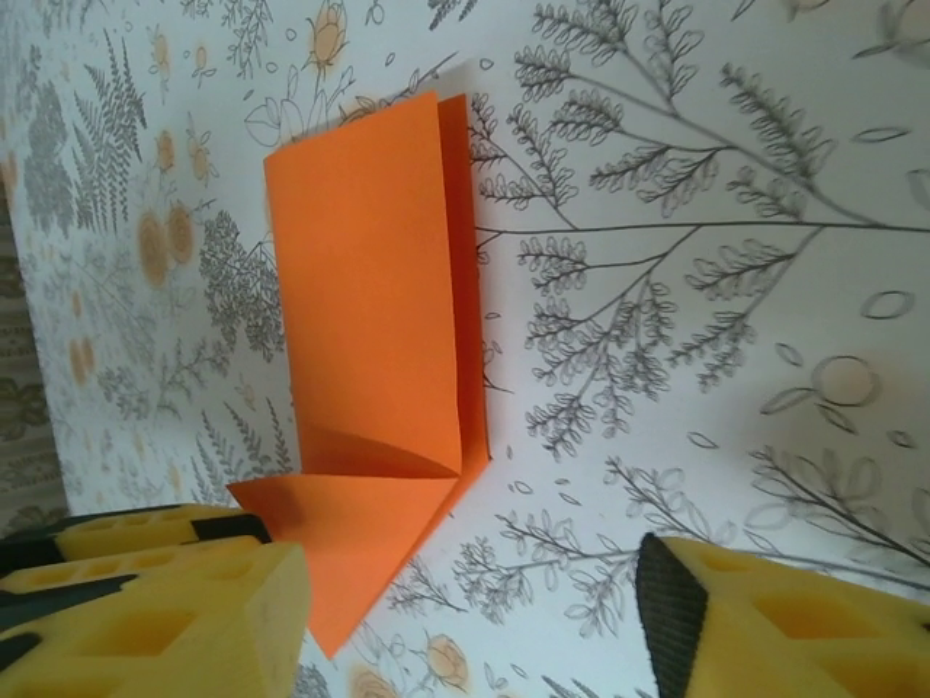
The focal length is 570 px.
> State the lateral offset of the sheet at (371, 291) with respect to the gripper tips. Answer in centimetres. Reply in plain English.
It comes to 2.9cm left.
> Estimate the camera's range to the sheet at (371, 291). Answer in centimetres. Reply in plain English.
Around 16.7cm.
